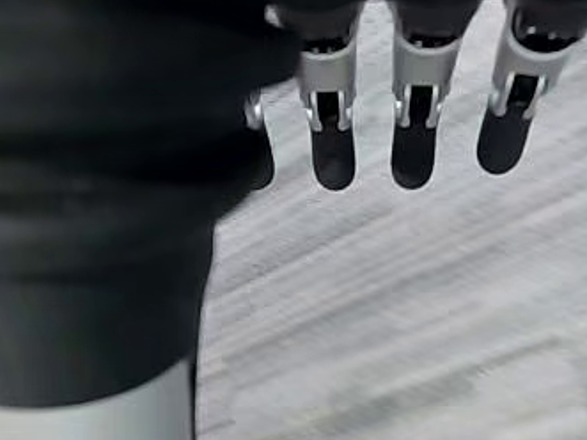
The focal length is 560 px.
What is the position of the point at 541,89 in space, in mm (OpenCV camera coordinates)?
(68, -35, 157)

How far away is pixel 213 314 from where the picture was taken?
837 millimetres

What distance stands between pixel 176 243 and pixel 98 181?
1.1 centimetres

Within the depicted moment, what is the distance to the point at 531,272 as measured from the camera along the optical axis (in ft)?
2.030

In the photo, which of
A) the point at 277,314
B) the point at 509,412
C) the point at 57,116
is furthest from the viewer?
the point at 277,314

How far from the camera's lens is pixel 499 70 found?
0.139m

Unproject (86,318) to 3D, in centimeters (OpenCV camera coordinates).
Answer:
(-2.2, 1.1, 6.0)

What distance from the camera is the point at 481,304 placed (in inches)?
24.98

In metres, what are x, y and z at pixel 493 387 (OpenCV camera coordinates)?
(0.224, 0.186, 0.603)

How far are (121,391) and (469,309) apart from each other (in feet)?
2.044

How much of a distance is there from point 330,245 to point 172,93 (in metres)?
0.712

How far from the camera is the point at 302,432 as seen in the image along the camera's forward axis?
2.318 feet

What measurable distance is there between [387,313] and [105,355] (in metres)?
0.649

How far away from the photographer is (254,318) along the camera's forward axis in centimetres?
79.3

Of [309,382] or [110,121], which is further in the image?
[309,382]

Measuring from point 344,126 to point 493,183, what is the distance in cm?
53.0

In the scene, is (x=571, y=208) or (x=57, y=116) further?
(x=571, y=208)

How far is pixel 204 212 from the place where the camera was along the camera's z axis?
0.061 meters

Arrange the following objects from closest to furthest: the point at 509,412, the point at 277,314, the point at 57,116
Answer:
1. the point at 57,116
2. the point at 509,412
3. the point at 277,314

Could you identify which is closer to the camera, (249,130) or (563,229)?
(249,130)

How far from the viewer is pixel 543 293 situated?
0.606 meters

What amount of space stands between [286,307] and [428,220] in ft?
0.747

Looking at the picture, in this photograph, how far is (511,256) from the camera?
2.079 feet
